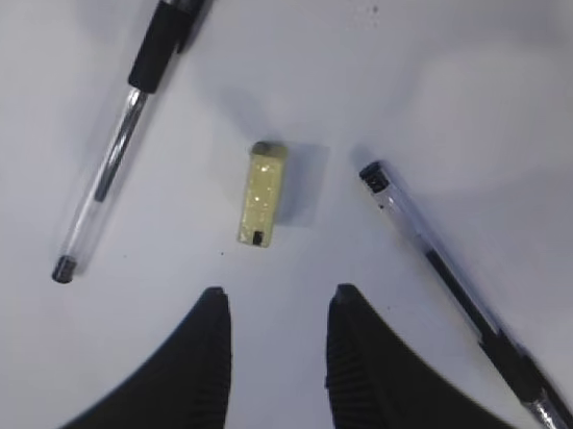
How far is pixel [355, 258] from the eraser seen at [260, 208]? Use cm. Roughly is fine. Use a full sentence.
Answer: The 3D distance between pixel [355, 258] and the eraser seen at [260, 208] comes to 5 cm.
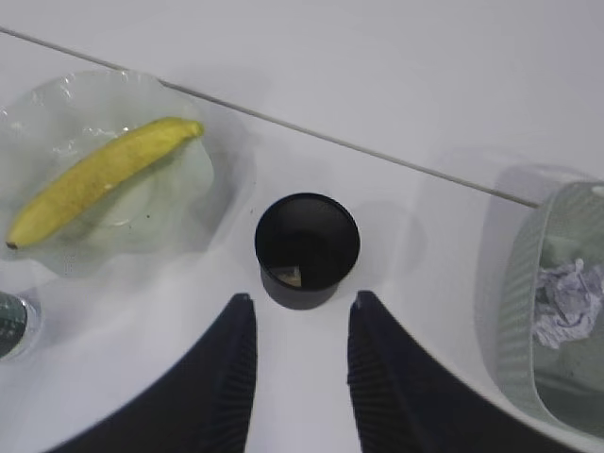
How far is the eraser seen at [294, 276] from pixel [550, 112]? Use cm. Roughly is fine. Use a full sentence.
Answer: The 3D distance between the eraser seen at [294, 276] and pixel [550, 112] comes to 35 cm.
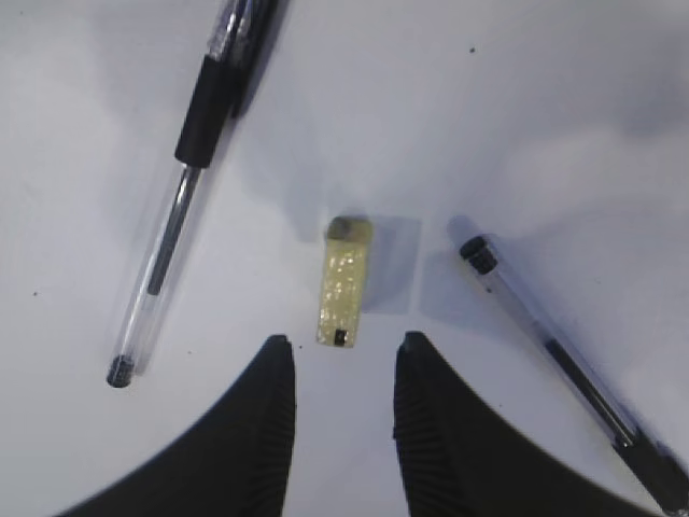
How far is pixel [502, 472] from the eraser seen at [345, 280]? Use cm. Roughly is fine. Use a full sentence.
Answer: The 3D distance between pixel [502, 472] and the eraser seen at [345, 280] comes to 8 cm.
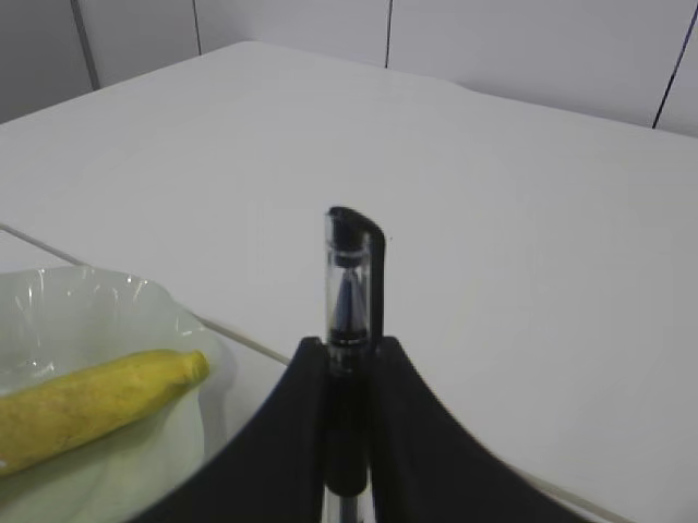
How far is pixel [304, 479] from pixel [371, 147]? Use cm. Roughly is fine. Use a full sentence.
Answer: The 3D distance between pixel [304, 479] and pixel [371, 147] comes to 58 cm.
